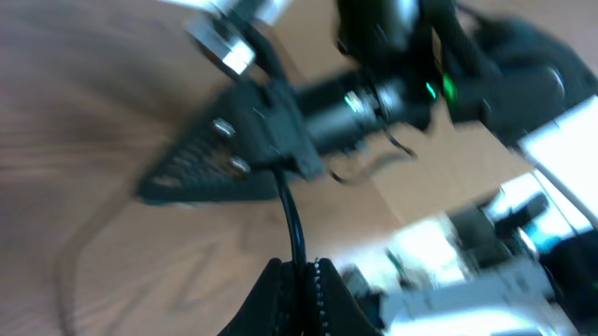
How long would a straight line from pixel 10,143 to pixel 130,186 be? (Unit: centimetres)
13.6 cm
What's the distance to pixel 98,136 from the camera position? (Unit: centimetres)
43.0 cm
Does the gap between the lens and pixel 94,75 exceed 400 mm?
Yes
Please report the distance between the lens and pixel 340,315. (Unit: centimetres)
6.2 cm
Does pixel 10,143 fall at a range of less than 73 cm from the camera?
Yes
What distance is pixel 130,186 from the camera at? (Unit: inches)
16.8 in
